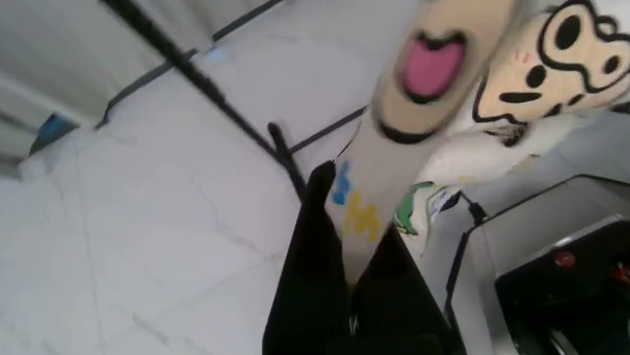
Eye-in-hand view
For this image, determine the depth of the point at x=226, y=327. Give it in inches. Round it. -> Looks like 40 in.
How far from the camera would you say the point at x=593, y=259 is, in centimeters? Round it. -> Estimated at 62 cm.
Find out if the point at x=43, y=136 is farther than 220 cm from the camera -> Nope.
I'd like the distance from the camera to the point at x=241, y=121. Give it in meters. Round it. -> Around 0.77 m.
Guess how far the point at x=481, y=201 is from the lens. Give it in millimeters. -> It's roughly 947 mm from the lens.
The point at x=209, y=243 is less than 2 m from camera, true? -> Yep.
